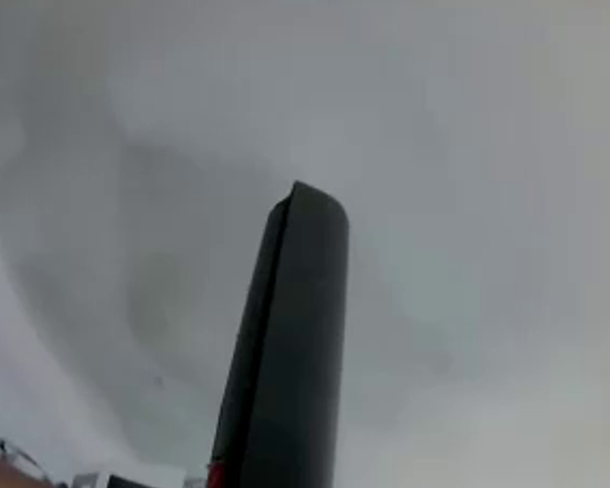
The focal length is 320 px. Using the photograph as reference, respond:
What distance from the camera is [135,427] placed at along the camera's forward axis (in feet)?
1.31

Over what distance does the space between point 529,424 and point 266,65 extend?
1.151 feet

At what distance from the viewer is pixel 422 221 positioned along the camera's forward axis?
0.22 meters

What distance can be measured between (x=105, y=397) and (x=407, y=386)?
0.43 m

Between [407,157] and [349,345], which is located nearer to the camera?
[407,157]

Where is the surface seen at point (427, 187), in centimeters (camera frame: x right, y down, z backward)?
(7.7, -3.8, -20.9)

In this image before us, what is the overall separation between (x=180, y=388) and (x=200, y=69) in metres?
0.33

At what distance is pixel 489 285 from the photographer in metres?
0.21

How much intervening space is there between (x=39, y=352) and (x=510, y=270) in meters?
0.62

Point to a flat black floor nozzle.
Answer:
(287,427)

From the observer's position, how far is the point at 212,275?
0.915 feet

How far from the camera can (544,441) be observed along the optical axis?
0.744 feet

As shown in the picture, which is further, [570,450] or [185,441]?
[185,441]

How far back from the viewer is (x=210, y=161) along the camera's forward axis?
24.6 centimetres

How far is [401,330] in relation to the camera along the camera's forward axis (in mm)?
243

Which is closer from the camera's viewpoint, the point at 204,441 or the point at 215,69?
the point at 215,69

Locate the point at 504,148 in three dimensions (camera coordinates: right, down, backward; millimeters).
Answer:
(118, -63, -188)

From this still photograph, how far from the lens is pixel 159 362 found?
0.34m
